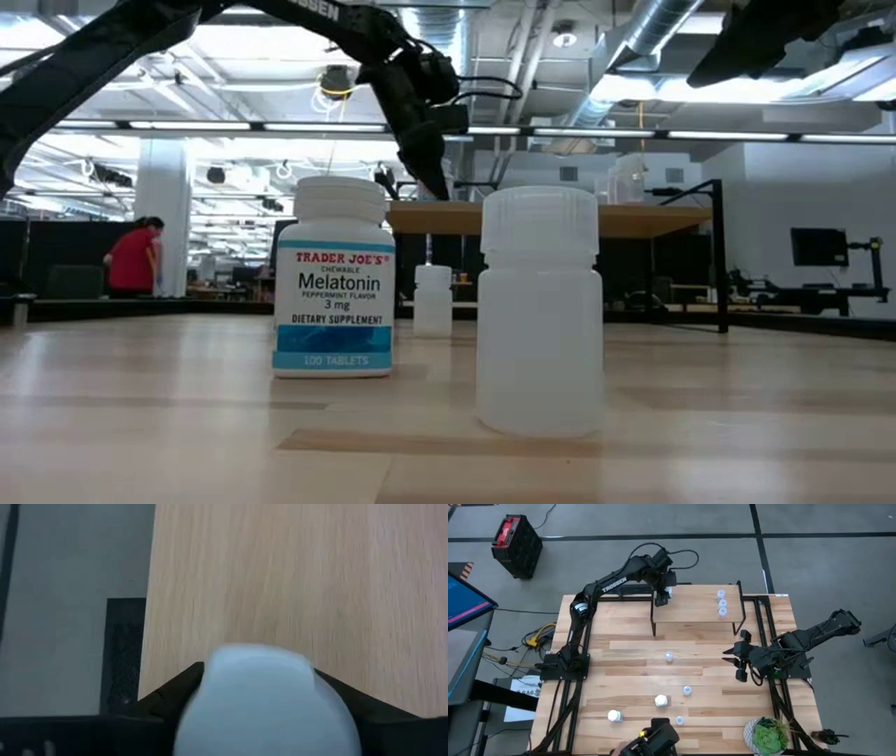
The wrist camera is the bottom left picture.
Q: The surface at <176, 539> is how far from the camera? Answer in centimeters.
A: 14.5
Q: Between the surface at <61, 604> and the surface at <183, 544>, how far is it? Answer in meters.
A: 1.181
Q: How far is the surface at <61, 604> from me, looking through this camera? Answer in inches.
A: 41.5
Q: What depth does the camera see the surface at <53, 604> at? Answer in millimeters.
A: 1060
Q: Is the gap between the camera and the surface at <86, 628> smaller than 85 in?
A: yes
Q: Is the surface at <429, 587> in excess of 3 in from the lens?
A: yes
